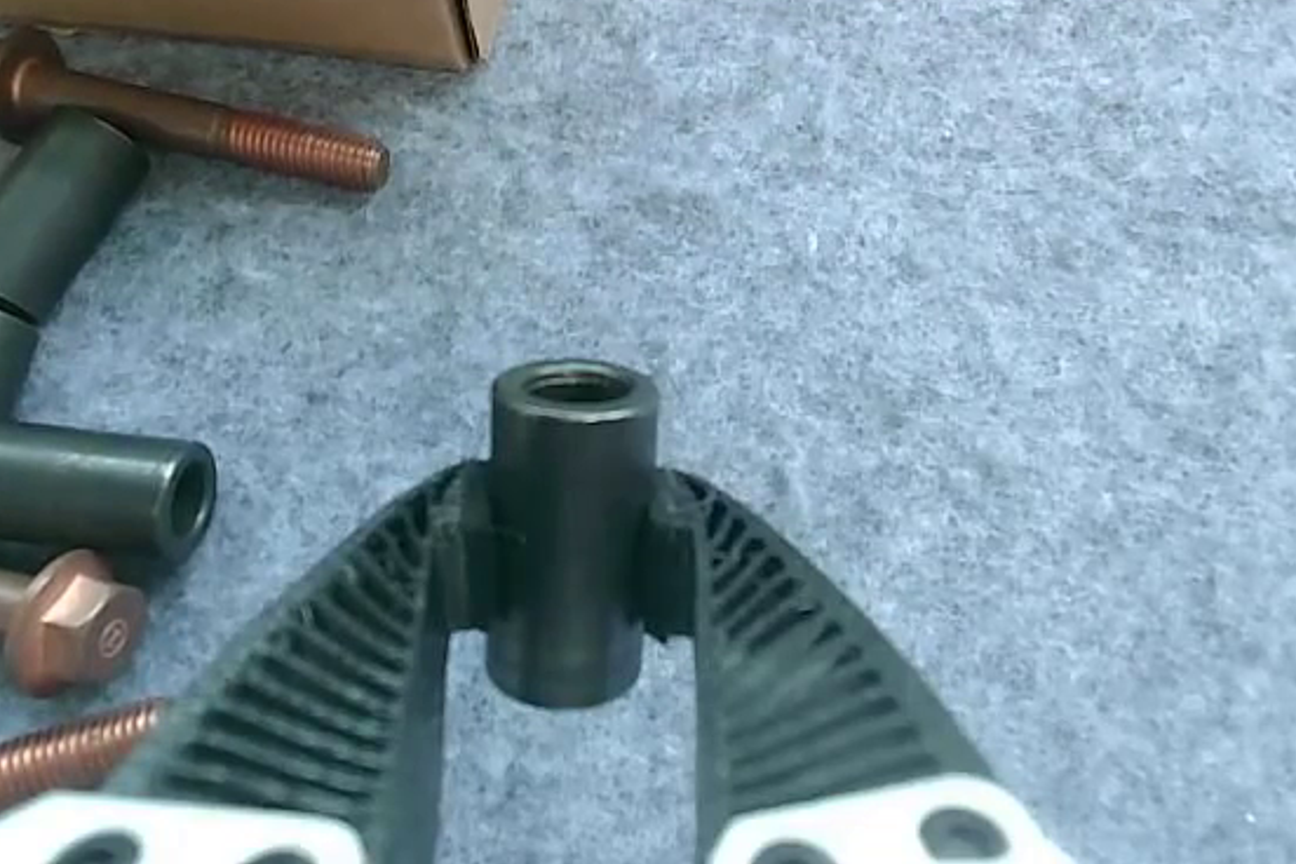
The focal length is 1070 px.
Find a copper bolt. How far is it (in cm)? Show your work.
Pixel: (69, 621)
Opposite edges: (34, 579), (36, 696)
Apparent span = √((36 − 34)² + (696 − 579)²) = 117 px
True span ≈ 1.6 cm
Distance = focal length × true span ÷ apparent span = 1070 × 1.6 ÷ 117 = 14.6 cm
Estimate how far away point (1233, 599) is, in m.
0.154
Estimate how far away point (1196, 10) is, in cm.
19.5
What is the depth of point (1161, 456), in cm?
16.2
